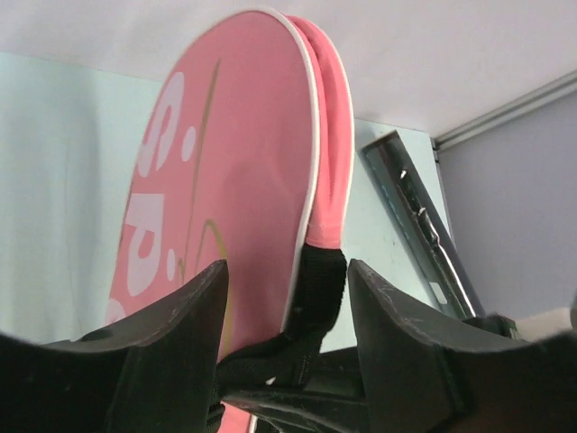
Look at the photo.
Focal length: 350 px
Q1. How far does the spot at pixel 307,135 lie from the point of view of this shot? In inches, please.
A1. 5.1

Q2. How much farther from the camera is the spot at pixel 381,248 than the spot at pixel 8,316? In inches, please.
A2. 11.3

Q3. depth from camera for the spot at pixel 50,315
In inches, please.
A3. 13.7

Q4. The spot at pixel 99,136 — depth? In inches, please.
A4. 16.1

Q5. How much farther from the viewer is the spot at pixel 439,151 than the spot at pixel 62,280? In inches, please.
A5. 18.2

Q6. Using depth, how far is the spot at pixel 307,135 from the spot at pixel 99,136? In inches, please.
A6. 14.5

